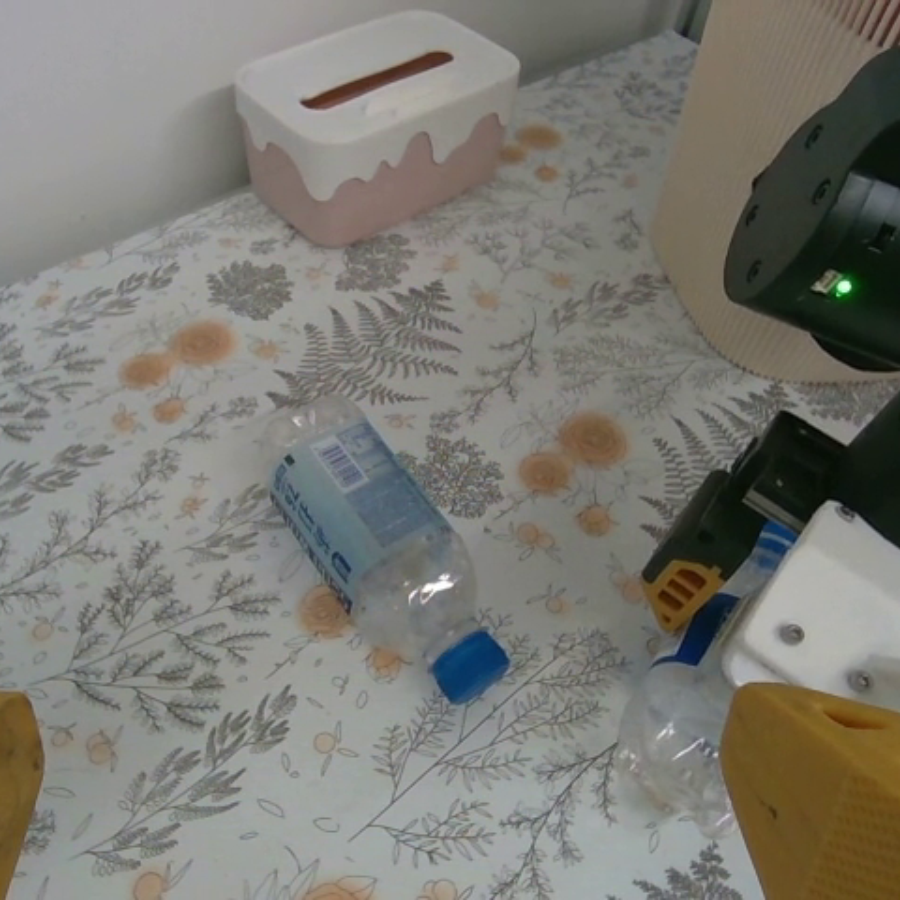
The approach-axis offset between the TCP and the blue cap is 17.8 cm.
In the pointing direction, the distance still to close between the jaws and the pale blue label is 21.7 cm.
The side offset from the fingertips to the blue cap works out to 4.2 cm to the right.
